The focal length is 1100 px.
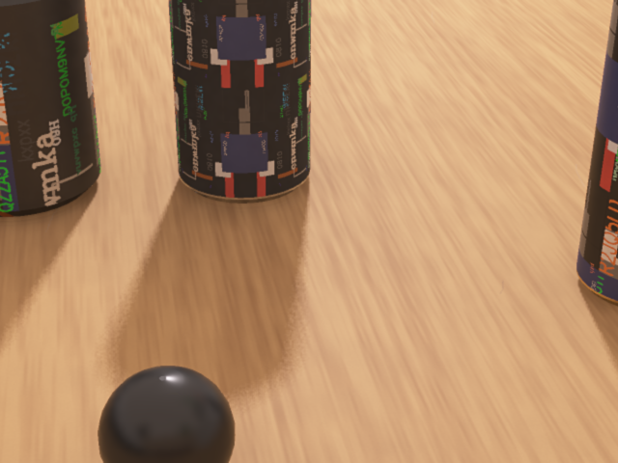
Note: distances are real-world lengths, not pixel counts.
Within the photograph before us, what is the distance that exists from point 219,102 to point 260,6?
0.161 feet

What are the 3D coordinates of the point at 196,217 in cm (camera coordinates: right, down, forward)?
(-5.3, -0.7, 52.0)

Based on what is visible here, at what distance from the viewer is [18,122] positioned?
49.2cm

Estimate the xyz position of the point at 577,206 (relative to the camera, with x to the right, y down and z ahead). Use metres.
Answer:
(0.129, -0.012, 0.531)

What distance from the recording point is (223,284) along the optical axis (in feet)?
1.533

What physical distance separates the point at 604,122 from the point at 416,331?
0.109 m

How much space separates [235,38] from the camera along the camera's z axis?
1.603 feet

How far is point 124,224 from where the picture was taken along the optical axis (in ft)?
1.686

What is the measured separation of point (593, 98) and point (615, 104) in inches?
9.57

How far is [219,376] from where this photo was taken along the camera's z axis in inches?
16.13

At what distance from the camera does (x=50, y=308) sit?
1.477ft

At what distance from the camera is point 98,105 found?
25.23 inches

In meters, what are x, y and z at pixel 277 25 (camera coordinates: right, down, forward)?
(-0.014, -0.092, 0.492)

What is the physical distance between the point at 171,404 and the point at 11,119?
0.693 feet

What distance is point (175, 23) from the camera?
0.503 meters

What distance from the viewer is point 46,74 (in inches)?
19.29

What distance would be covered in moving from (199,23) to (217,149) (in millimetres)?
60
